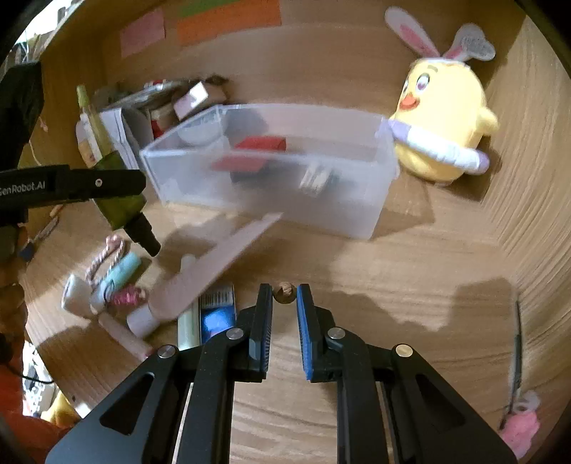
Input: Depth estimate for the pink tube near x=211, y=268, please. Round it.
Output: It's roughly 6 in from the lens.
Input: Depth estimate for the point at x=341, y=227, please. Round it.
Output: It's roughly 8 in from the lens.
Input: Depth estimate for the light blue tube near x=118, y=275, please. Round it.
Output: It's roughly 6 in from the lens.
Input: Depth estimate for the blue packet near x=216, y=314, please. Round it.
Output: It's roughly 6 in from the lens.
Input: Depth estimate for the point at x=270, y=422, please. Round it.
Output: It's roughly 4 in from the lens.
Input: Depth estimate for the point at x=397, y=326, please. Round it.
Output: It's roughly 5 in from the lens.
